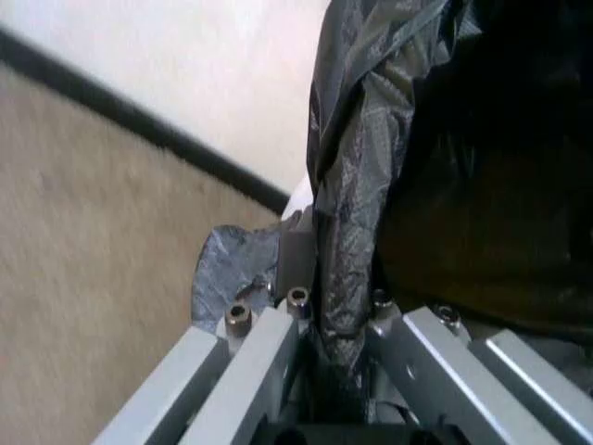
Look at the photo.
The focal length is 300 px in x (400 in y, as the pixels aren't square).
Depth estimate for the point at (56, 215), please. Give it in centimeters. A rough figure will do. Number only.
43
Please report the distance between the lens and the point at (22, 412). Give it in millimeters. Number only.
343
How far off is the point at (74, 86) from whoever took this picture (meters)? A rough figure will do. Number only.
0.49
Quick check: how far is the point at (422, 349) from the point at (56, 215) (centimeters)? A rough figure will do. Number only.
51
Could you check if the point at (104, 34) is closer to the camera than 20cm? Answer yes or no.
no
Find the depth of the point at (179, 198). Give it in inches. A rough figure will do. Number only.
21
